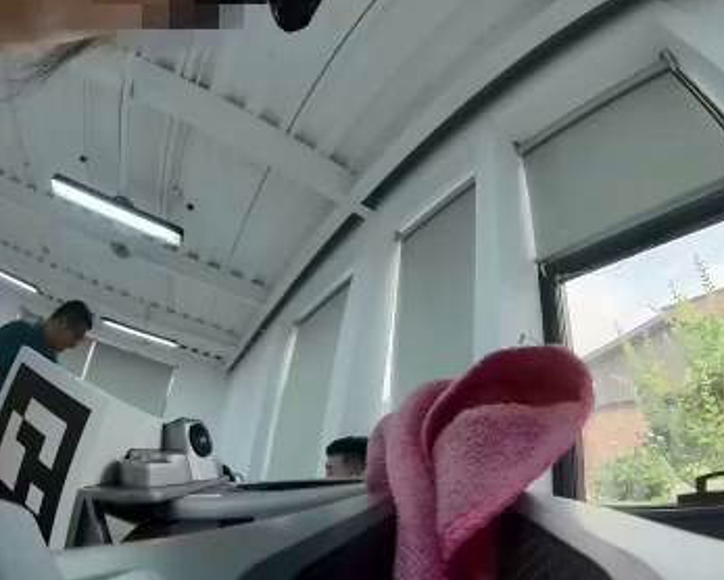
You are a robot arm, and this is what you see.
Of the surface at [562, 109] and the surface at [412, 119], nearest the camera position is the surface at [562, 109].
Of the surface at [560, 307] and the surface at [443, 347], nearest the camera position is the surface at [560, 307].
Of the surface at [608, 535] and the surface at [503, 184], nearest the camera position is the surface at [608, 535].
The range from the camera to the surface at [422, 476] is 3.3 in.
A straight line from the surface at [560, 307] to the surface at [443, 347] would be 20.5 in long.
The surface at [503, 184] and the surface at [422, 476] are 46.3 in apart.
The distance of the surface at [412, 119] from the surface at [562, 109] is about 28.5 in.
